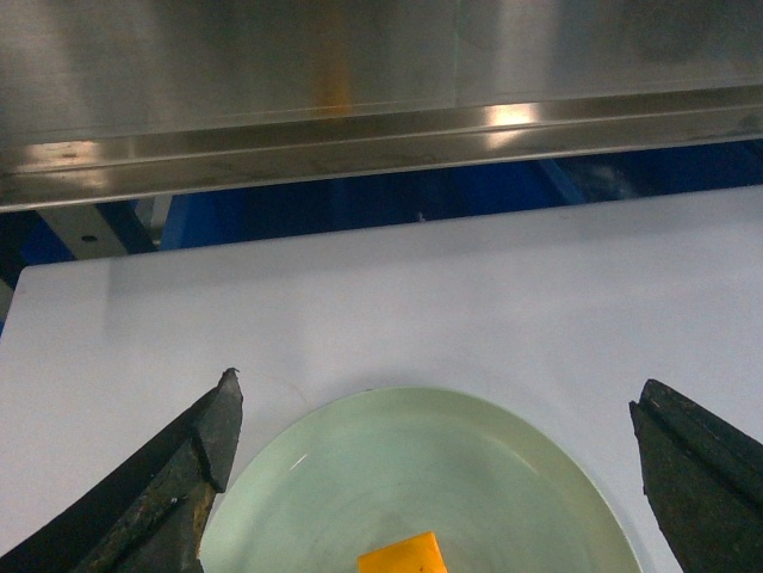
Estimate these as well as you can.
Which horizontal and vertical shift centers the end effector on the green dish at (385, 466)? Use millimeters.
left: 11 / down: 108
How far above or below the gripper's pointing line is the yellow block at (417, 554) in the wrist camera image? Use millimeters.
down: 87
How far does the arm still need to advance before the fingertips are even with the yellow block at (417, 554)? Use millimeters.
21
